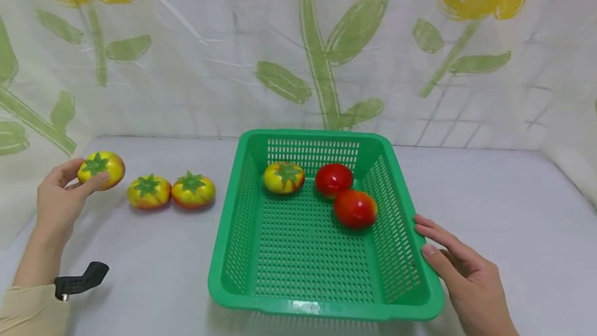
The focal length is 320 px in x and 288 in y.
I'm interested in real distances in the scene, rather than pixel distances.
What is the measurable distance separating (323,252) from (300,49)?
38.1 cm

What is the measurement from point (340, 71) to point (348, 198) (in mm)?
256

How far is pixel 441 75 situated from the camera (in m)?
0.596

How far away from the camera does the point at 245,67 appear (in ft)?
1.884

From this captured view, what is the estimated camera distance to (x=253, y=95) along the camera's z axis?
62.0cm

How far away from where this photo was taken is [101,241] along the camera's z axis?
0.502 metres

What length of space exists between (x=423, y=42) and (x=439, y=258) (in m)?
0.384

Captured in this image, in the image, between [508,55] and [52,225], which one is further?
[508,55]

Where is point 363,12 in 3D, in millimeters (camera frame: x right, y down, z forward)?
(100, -270, 506)

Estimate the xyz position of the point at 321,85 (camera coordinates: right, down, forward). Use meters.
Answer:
(0.042, -0.175, 0.609)

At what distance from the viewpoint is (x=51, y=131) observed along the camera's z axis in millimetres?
550

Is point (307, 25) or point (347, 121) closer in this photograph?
point (307, 25)

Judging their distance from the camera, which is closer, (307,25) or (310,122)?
(307,25)

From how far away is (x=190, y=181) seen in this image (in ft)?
1.742

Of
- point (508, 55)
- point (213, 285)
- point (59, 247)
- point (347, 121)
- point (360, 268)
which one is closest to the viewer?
point (213, 285)

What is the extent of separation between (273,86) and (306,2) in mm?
173

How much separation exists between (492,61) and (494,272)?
0.389 metres

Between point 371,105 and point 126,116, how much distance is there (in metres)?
0.510

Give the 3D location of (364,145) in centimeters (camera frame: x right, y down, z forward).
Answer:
(11.7, -4.6, 58.9)

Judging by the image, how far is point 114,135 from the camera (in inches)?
27.14

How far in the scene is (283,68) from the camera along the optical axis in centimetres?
58.2

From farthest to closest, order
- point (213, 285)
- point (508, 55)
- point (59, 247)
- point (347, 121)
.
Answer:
point (347, 121) → point (508, 55) → point (59, 247) → point (213, 285)

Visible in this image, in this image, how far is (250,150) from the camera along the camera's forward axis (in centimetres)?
57.2
